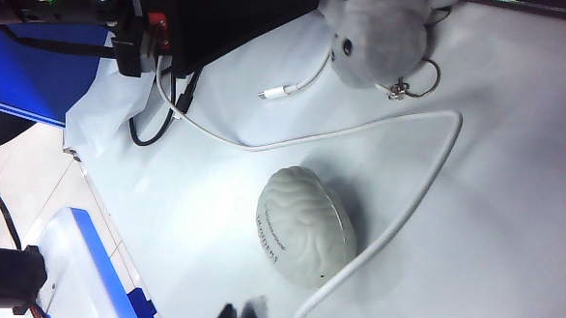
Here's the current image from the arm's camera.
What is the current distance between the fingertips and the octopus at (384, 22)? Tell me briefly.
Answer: From the fingertips, the distance to the octopus at (384, 22) comes to 0.191 m.
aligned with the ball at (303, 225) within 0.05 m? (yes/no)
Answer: no
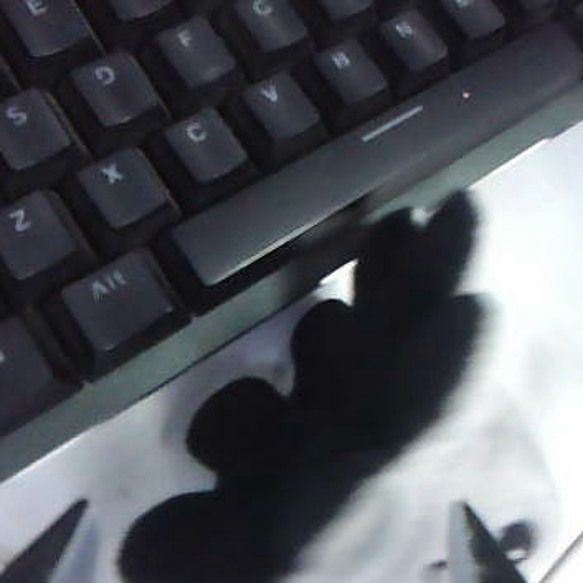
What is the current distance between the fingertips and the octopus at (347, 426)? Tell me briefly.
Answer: From the fingertips, the distance to the octopus at (347, 426) comes to 0.087 m.
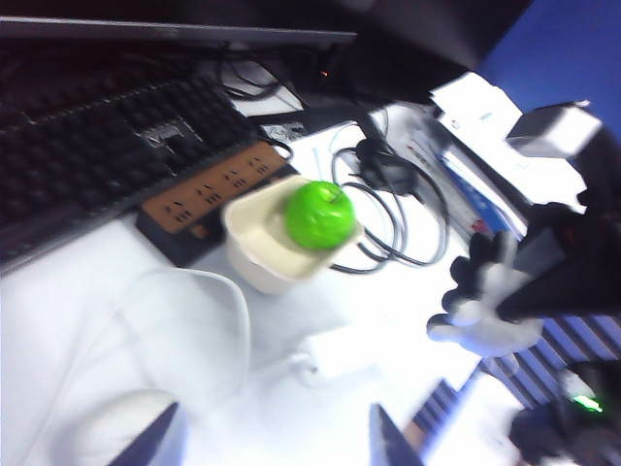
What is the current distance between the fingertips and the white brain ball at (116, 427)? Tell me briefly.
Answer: From the fingertips, the distance to the white brain ball at (116, 427) comes to 0.249 m.
